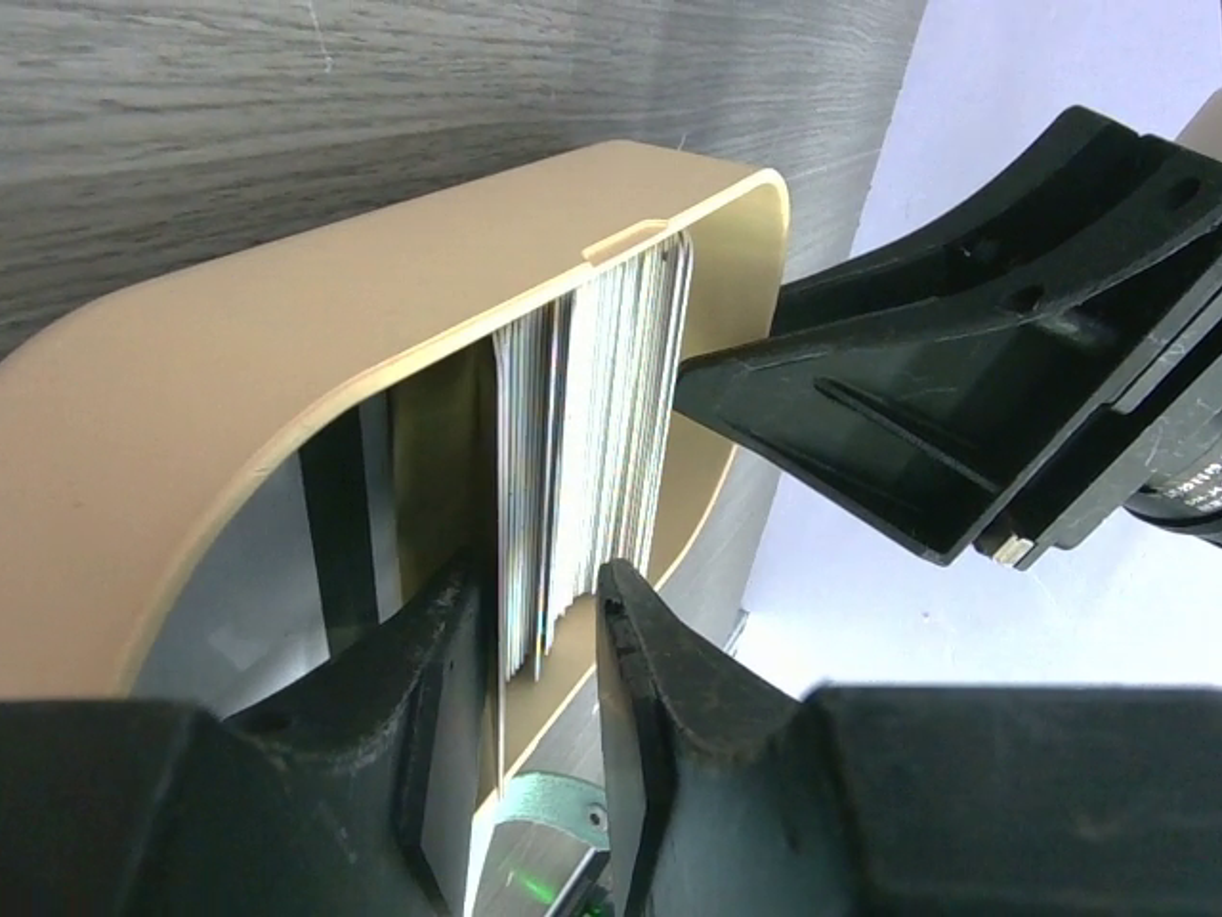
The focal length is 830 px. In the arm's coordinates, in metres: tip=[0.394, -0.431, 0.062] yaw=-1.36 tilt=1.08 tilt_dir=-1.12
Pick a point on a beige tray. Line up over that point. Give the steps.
Beige tray: at (109, 444)
Spot straight below the gripper: (519, 555)
Gap right in the picture: about -0.060 m
Gap up in the picture: about 0.062 m
Picture right, in the arm's axes = (cos(yaw), sin(yaw)) = (cos(-1.36), sin(-1.36)) = (0.209, -0.978)
Picture up, in the arm's axes = (-sin(yaw), cos(yaw)) = (0.978, 0.209)
Move = gap right * picture right + gap up * picture up = -0.060 * (0.209, -0.978) + 0.062 * (0.978, 0.209) = (0.048, 0.072) m
Goal = tip + move = (0.394, -0.431) + (0.048, 0.072) = (0.442, -0.359) m
Distance to move = sqrt(0.048^2 + 0.072^2) = 0.087 m
Lined up before moving (within 0.02 m)? 0.087 >= 0.02, so no
